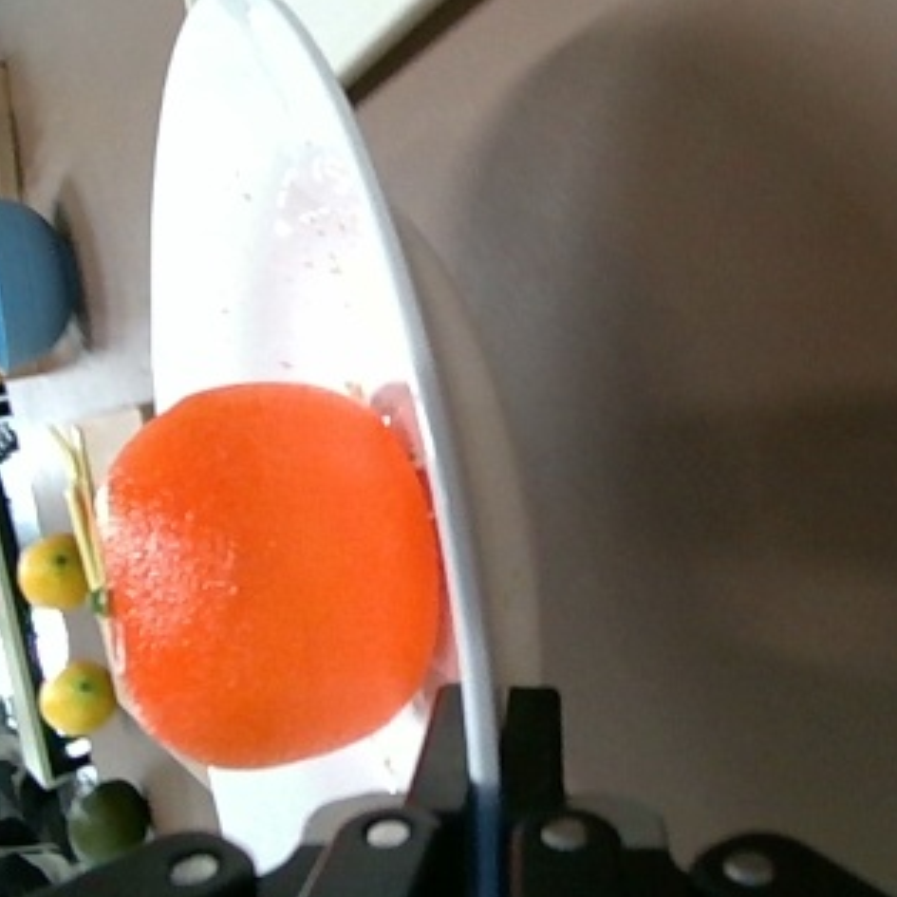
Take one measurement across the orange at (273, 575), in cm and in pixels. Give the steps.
Real size: about 6.3 cm
Edges: (258, 387), (288, 761)
Size in the image = sqrt((288 - 258)^2 + (761 - 387)^2) = 375 px
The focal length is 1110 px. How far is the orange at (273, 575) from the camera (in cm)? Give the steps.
Depth = focal length * real size / size in the image = 1110 * 6.3 / 375 = 18.6 cm
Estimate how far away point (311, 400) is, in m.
0.20
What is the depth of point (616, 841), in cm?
12.0
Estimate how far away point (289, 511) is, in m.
0.18
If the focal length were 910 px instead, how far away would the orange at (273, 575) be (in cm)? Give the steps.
Depth = focal length * real size / size in the image = 910 * 6.3 / 375 = 15.3 cm
